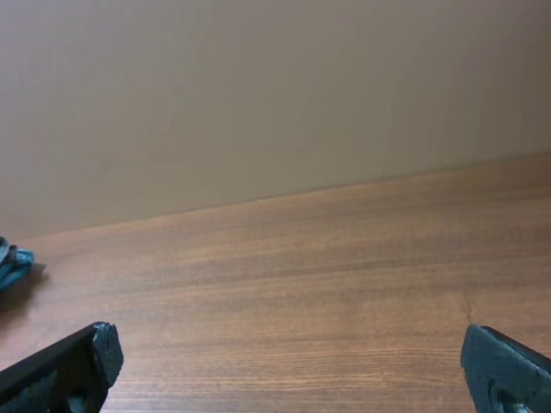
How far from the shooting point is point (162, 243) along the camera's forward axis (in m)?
0.605

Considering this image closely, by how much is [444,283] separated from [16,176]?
767 millimetres

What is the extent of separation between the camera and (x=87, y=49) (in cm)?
58.5

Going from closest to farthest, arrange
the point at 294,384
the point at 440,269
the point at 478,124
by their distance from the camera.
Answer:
1. the point at 294,384
2. the point at 440,269
3. the point at 478,124

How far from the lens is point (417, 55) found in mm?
509

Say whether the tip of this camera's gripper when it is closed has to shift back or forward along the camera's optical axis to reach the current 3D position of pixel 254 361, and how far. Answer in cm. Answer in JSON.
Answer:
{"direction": "forward", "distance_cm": 24.1}

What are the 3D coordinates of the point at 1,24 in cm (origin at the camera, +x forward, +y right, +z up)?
(58.7, -42.1, 28.0)

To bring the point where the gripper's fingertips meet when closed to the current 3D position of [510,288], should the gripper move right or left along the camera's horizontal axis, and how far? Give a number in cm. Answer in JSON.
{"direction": "right", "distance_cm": 21.1}

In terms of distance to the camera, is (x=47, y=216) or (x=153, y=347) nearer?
(x=153, y=347)

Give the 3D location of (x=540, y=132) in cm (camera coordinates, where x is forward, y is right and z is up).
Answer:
(52.9, 39.2, 11.0)

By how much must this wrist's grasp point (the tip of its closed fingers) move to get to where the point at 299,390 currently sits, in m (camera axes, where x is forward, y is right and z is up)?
(0.203, 0.015, -0.113)

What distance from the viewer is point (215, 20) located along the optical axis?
53.3 centimetres

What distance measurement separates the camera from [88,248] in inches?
26.12

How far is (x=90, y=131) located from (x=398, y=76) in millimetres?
517

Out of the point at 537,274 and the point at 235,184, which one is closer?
the point at 537,274

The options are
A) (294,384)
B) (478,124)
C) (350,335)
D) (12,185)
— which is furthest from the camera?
(12,185)

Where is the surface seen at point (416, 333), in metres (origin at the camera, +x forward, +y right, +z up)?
(0.316, 0.122, -0.110)

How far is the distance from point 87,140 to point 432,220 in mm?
579

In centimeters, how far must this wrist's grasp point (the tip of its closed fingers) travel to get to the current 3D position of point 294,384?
23.6

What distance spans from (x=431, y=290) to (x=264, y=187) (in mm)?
359

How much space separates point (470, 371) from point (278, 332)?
28.7cm

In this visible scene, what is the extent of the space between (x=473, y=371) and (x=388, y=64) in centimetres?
50.9

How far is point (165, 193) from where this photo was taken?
0.689 m

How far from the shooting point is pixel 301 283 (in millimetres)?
418

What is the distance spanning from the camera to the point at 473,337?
89 mm

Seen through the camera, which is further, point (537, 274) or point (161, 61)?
point (161, 61)

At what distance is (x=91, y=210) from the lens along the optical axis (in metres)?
0.736
